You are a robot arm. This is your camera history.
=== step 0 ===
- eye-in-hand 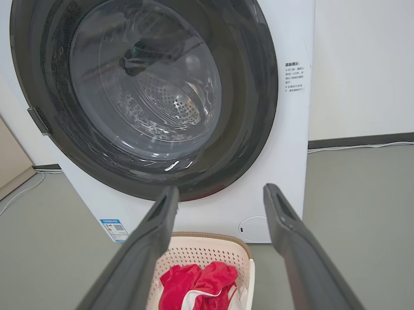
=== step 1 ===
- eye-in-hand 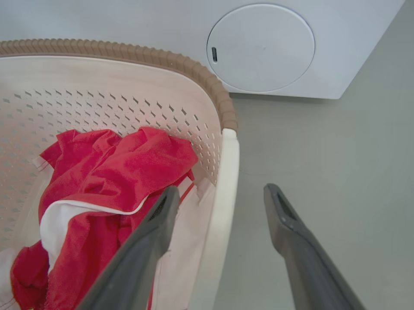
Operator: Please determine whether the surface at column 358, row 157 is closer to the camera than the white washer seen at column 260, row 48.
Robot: No.
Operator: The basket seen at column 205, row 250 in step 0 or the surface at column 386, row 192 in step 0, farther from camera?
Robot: The surface at column 386, row 192 in step 0.
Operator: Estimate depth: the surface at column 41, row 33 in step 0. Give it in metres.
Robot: Approximately 0.359 meters.
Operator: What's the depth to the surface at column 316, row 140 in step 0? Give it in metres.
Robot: Approximately 0.841 meters.
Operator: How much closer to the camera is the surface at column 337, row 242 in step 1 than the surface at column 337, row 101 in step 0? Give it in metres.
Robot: 0.499 meters.
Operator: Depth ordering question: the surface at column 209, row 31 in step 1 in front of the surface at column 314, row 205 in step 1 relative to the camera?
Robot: Yes.
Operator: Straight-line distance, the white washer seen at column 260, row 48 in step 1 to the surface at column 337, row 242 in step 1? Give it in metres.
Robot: Approximately 0.230 meters.
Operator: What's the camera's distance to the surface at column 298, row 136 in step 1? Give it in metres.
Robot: Approximately 0.280 meters.
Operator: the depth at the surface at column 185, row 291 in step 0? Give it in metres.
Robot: Approximately 0.487 meters.
